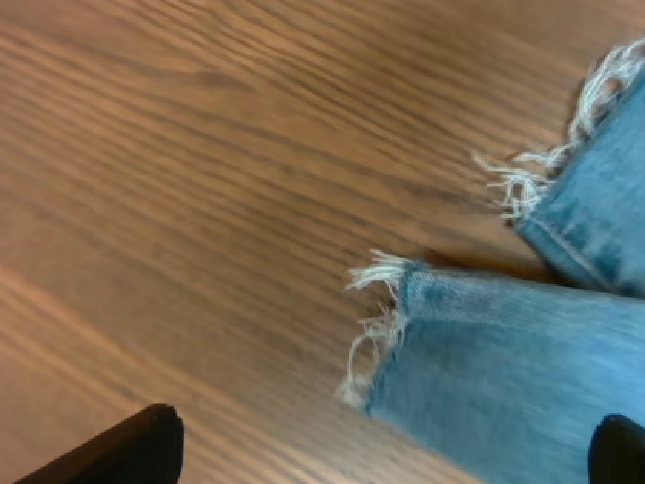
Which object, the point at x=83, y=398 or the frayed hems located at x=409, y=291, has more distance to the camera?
the point at x=83, y=398
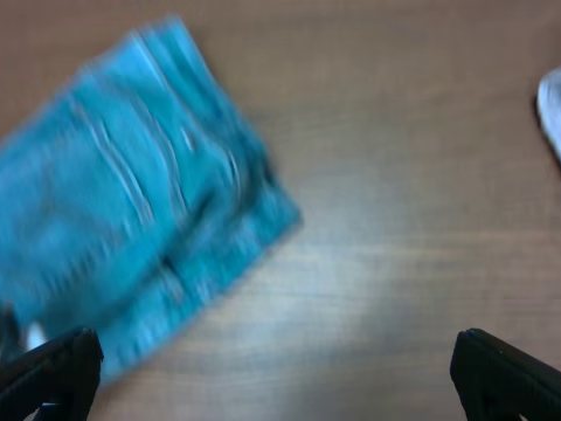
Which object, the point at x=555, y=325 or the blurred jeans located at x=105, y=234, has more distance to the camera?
the blurred jeans located at x=105, y=234
